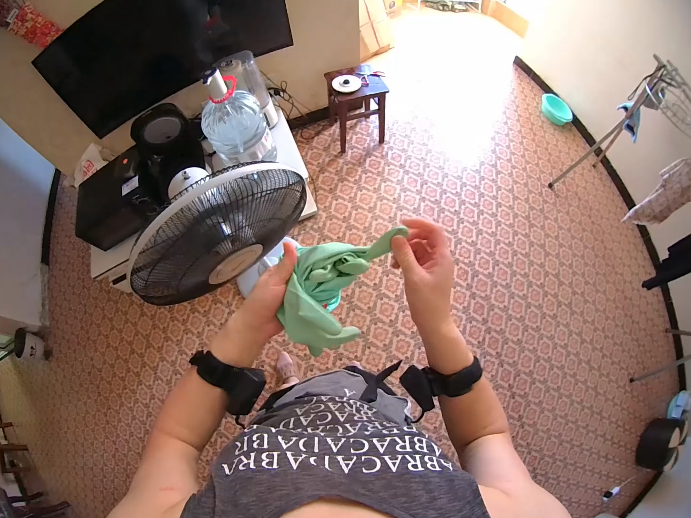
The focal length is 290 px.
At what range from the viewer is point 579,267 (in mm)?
1415

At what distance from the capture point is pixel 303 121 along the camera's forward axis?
178.3 centimetres

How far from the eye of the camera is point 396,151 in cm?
172.4

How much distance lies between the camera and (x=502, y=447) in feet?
0.907

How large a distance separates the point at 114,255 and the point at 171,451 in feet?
4.402

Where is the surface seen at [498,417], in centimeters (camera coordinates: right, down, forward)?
(21.4, 21.8, 32.1)

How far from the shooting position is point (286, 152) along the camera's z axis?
50.35 inches

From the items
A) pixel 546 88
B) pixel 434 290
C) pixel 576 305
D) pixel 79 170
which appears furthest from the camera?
pixel 546 88

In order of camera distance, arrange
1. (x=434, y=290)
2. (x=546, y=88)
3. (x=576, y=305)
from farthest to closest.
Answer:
(x=546, y=88) → (x=576, y=305) → (x=434, y=290)

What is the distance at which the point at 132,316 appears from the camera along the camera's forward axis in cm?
151.9

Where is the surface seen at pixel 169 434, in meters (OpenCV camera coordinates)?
(-0.230, 0.233, 0.285)

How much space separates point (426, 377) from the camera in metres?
0.355

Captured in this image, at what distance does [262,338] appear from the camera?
0.360 metres

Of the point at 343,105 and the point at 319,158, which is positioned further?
the point at 319,158

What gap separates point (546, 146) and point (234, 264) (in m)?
2.296

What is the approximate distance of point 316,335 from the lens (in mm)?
355

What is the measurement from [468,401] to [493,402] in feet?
0.134

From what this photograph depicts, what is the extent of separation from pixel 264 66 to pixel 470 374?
63.55 inches

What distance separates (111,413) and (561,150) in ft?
12.594

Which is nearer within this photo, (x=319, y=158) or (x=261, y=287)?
(x=261, y=287)

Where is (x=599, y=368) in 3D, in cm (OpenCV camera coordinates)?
(162.4, 68.7, 123.3)

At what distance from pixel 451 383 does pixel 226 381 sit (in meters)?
0.286

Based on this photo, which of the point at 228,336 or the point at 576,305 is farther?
the point at 576,305
